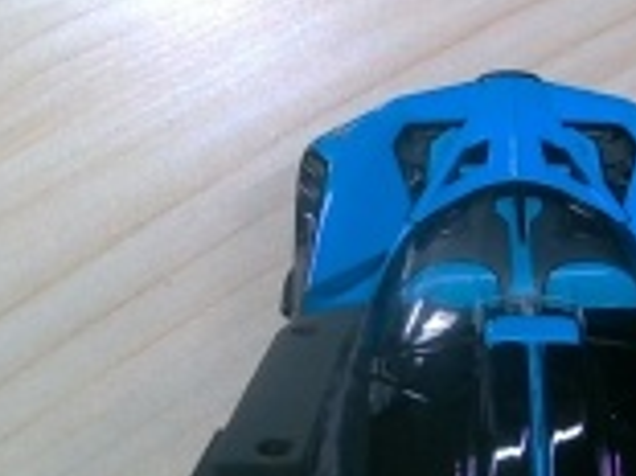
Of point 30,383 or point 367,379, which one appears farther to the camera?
point 30,383

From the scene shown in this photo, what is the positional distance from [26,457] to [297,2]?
4.17 inches

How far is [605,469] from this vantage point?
0.08m

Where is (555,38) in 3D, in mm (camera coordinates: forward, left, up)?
(182, -49, 41)

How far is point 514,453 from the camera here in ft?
0.28

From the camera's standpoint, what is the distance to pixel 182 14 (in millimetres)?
195

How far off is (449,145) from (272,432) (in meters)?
0.07

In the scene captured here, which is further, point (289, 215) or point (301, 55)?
point (301, 55)

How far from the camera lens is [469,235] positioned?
11.6 cm

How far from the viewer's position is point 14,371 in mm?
152

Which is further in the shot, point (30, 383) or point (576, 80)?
point (576, 80)

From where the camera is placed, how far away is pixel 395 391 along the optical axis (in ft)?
0.31

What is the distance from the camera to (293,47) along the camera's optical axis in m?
0.19

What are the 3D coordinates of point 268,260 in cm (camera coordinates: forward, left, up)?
(15.9, 0.8, -0.4)

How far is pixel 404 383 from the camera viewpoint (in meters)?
0.09

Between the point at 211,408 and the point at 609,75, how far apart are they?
100mm

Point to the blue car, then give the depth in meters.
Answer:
[514,223], 0.116 meters
